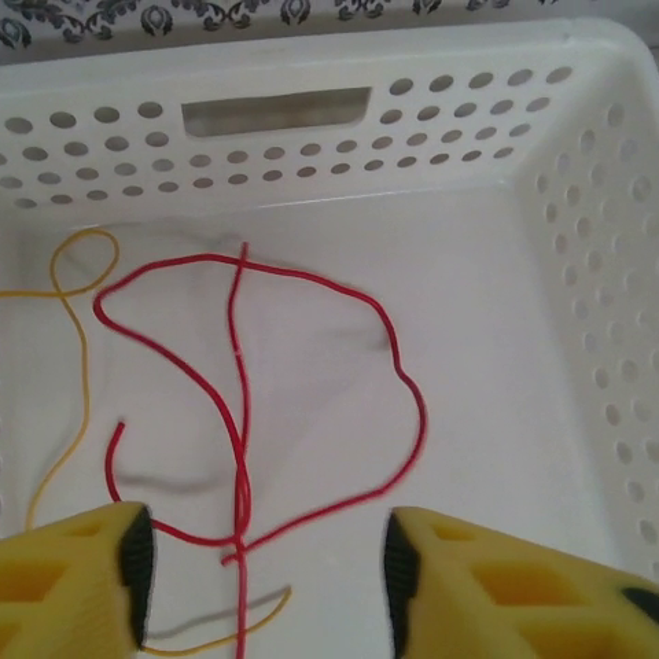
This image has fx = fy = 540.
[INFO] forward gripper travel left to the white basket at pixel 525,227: 172 mm.
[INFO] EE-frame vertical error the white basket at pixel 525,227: Up 9 mm.
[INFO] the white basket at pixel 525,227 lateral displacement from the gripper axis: Right 116 mm.
